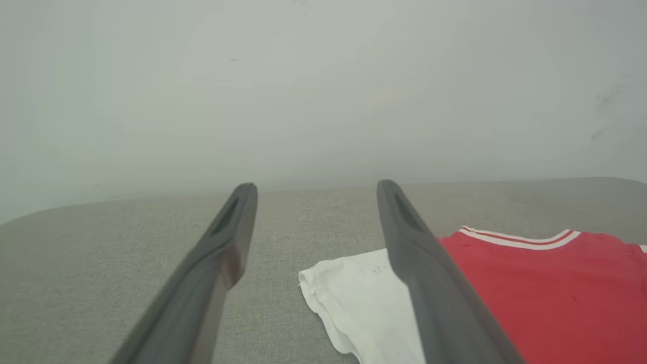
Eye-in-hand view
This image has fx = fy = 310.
When you look at this photo, can you tell me which of the two, the garment located at [556, 308] or point [84, 76], is positioned farther away from the camera that took it? Tell me briefly.
=> Farther: point [84, 76]
Judge whether point [541, 152] lies more than 0.4 m away from the camera. True or false?
=> True
So how far away from us is point [140, 58] in this picture, in m? Answer in a sentence.
=> The camera is 0.468 m from point [140, 58].
